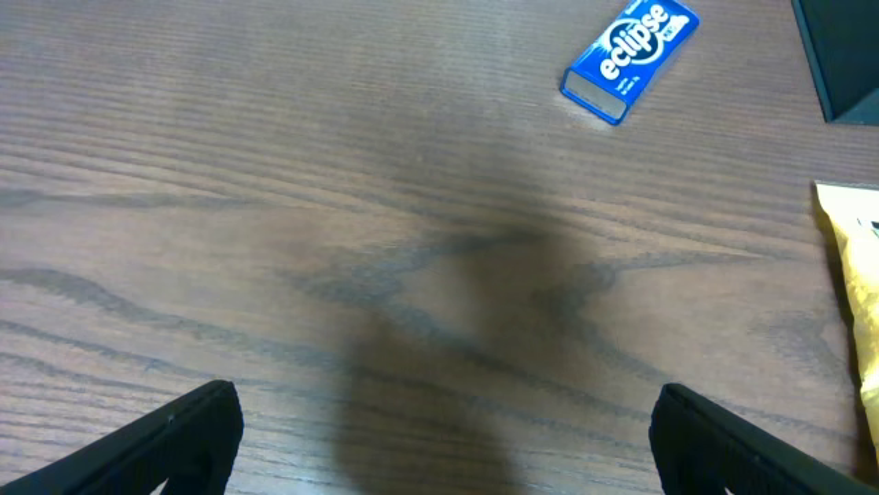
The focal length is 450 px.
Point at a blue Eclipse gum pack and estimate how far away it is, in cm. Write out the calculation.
Location: (609, 76)
Endpoints: (604, 33), (654, 74)
Size in pixels = sqrt((654 - 604)^2 + (74 - 33)^2) = 65 px
Physical size ≈ 3.4 cm
Depth = focal length * physical size / size in pixels = 450 * 3.4 / 65 = 23.5 cm
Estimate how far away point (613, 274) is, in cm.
21.1
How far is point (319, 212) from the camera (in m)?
0.222
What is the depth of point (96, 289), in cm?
20.8
